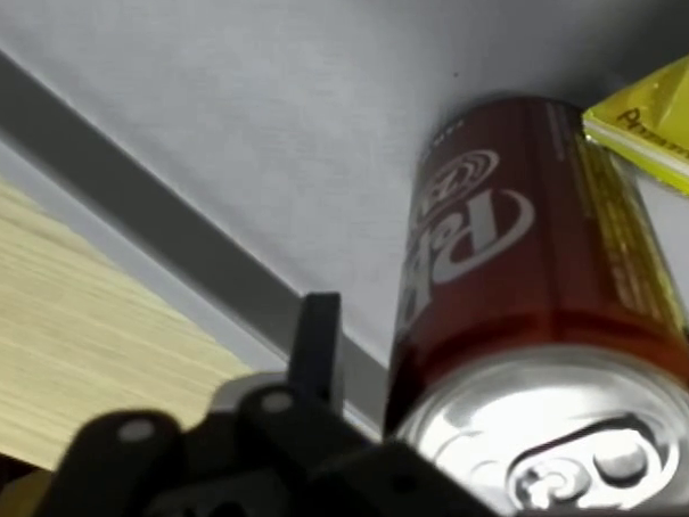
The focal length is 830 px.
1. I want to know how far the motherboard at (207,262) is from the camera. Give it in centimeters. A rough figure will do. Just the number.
No motherboard in this image.
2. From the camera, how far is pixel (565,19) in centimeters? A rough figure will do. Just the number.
19
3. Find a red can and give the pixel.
(505,278)
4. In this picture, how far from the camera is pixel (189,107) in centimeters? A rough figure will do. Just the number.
22
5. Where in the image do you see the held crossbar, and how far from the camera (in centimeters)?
No held crossbar in this image.
